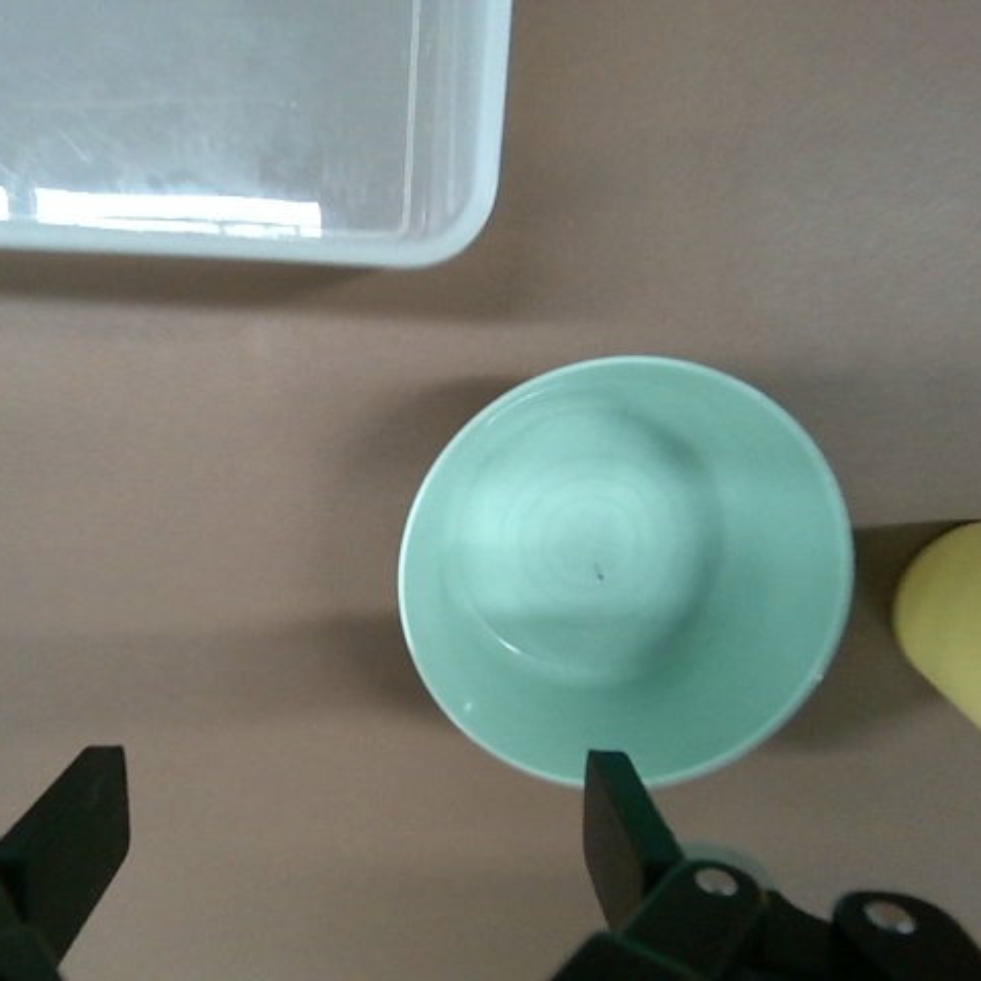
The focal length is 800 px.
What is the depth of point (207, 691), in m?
0.258
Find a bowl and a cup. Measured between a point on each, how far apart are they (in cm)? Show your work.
Bowl: pixel (624, 563), depth ≈ 24.9 cm
Cup: pixel (979, 624), depth ≈ 21.1 cm
Offset in the image plane ≈ 8.7 cm
Depth offset = 24.9 - 21.1 = 3.8 cm
Straight-line distance = sqrt(offset in the image plane^2 + depth offset^2) = sqrt(8.7^2 + 3.8^2) = 9.5 cm
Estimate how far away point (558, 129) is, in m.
0.226
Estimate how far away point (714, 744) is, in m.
0.214
